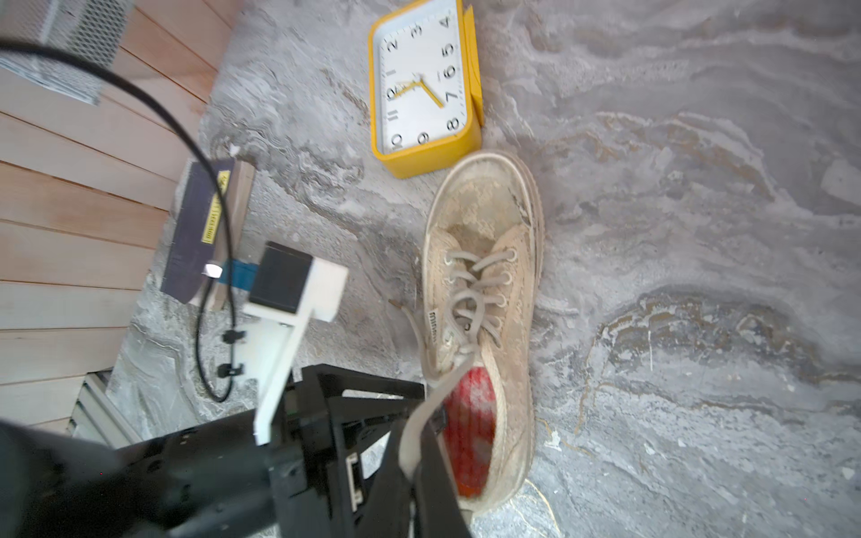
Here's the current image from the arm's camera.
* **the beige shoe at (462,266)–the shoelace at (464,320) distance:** 3.7cm
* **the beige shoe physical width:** 7.1cm
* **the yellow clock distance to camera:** 28.9cm
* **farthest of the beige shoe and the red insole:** the beige shoe
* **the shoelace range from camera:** 20.6cm
